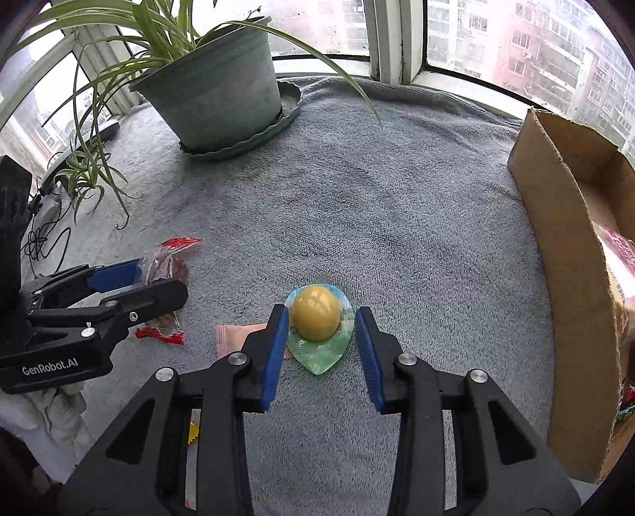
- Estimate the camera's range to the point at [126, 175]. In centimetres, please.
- 26.9 centimetres.
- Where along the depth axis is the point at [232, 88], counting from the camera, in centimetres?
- 16.4 centimetres.
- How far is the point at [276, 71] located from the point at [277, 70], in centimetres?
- 0.4 centimetres.
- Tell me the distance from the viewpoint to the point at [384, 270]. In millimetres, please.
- 141 millimetres.
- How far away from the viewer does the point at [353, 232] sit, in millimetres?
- 156 millimetres.
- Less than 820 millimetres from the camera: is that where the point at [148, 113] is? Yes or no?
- Yes.
